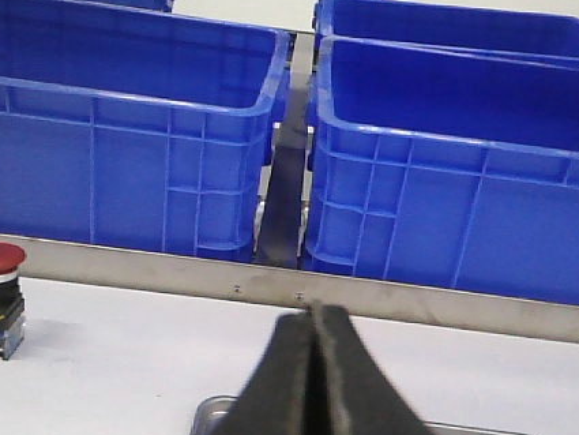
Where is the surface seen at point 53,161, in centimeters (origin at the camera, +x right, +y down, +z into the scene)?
(-20.0, -4.8, 57.5)

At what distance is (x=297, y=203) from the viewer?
2.348ft

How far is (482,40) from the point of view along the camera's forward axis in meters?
1.080

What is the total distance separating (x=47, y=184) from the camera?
587mm

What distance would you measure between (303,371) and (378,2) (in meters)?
1.062

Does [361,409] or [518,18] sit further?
[518,18]

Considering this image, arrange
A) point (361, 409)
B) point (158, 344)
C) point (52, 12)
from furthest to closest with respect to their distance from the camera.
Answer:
point (52, 12)
point (158, 344)
point (361, 409)

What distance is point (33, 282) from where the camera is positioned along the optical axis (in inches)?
23.65

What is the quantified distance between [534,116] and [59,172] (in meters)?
0.571

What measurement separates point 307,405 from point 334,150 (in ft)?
1.553

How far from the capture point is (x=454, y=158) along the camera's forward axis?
54.8 cm

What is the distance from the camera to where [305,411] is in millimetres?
87

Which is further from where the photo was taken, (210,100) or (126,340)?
(210,100)

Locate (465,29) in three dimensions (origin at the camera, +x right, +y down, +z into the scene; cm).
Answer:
(28.7, -30.7, 107.7)

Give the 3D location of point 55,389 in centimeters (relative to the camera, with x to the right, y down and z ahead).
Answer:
(-15.8, 11.5, 46.6)

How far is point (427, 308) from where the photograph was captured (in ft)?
1.989

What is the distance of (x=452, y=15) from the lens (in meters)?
1.073

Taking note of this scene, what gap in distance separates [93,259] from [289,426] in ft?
1.810

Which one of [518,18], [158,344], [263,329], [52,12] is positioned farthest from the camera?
[518,18]

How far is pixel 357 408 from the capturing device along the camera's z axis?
83 mm

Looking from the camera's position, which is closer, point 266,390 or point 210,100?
point 266,390

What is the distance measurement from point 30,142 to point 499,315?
433 millimetres

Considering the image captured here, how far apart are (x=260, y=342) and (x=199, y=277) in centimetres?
9.2
